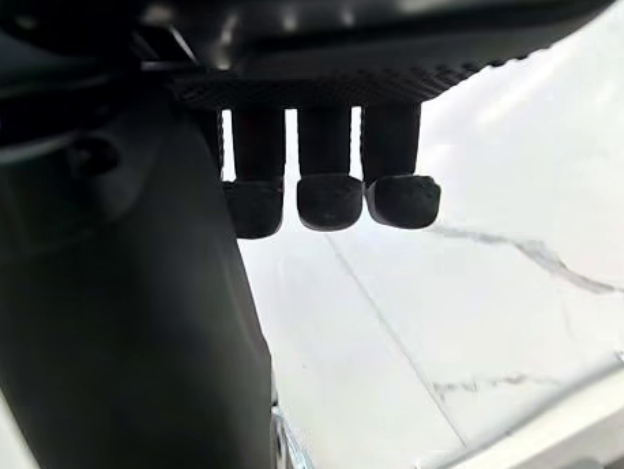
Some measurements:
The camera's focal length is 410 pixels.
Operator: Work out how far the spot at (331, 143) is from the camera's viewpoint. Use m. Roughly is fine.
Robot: 0.12 meters
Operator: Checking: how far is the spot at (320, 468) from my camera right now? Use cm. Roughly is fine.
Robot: 43 centimeters
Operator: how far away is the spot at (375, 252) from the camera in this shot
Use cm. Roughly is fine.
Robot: 44 centimeters
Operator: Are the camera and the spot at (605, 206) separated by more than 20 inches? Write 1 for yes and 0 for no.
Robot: 0
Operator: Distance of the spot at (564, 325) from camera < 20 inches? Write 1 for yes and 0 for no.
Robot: 1
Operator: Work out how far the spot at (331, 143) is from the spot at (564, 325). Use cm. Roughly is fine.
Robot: 34 centimeters
